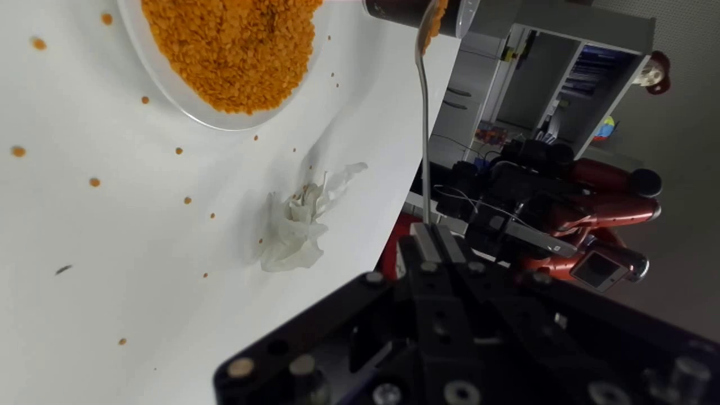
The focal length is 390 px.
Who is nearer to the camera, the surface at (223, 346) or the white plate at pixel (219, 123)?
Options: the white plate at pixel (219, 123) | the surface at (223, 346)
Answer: the white plate at pixel (219, 123)
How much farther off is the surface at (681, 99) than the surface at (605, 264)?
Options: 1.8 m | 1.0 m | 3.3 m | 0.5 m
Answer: 0.5 m
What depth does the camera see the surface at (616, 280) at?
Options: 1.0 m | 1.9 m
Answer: 1.9 m
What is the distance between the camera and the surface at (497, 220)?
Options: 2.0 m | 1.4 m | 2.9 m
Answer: 2.0 m
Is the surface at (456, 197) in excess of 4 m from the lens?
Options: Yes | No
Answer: No
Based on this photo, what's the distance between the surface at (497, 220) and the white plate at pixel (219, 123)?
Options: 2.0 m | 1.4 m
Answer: 2.0 m
